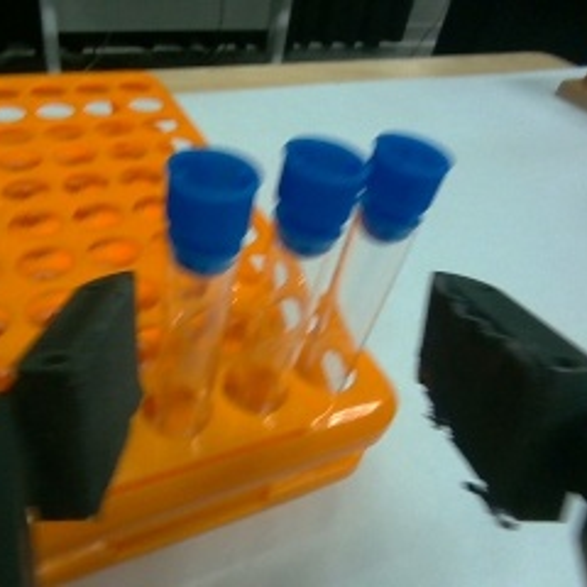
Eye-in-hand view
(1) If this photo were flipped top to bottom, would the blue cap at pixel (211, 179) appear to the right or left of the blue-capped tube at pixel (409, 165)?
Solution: left
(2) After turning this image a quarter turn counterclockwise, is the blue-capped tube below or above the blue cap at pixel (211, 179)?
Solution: above
